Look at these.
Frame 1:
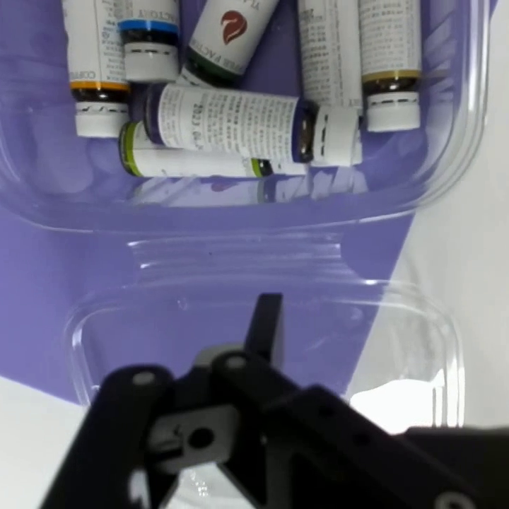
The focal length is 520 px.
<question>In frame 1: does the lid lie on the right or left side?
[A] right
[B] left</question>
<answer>A</answer>
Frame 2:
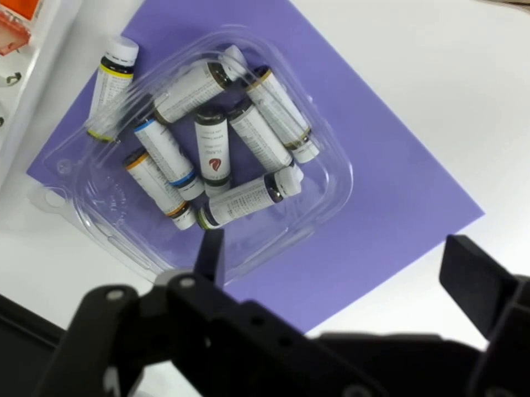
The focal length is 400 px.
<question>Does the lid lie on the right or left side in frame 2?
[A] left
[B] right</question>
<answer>A</answer>
